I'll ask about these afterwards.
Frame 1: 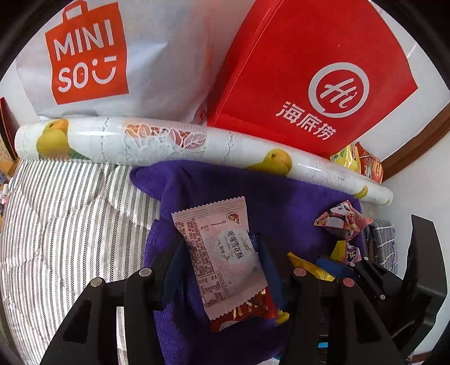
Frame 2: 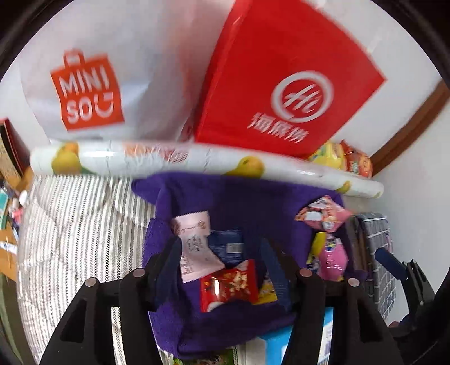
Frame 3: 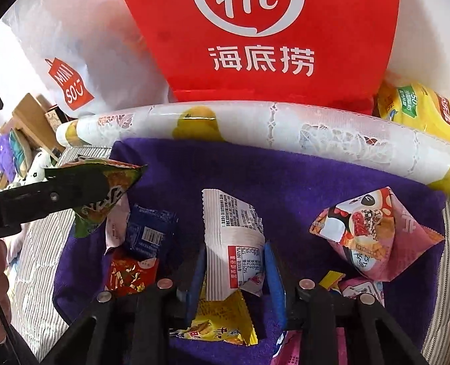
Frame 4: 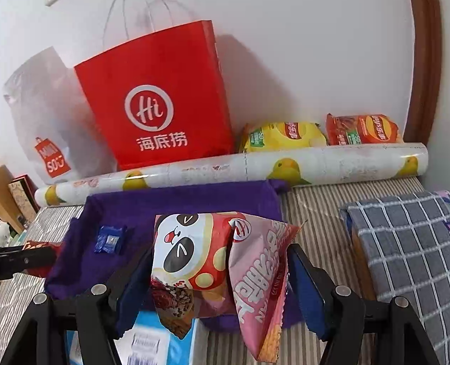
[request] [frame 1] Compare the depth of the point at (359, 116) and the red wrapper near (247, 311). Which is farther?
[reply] point at (359, 116)
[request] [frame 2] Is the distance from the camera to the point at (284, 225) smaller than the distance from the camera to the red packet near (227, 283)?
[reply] Nope
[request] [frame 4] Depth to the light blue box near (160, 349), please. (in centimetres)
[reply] 14.1
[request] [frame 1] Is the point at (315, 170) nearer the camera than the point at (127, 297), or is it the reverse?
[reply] point at (127, 297)
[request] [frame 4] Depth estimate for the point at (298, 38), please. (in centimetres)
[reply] 33.2
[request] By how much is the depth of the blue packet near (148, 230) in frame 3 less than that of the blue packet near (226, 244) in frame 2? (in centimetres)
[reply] 3.3
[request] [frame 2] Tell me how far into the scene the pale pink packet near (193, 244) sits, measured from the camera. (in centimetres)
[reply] 18.0
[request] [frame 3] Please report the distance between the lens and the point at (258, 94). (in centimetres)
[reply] 18.5
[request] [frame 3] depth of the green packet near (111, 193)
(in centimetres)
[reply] 12.1
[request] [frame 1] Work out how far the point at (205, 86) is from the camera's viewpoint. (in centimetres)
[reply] 16.9
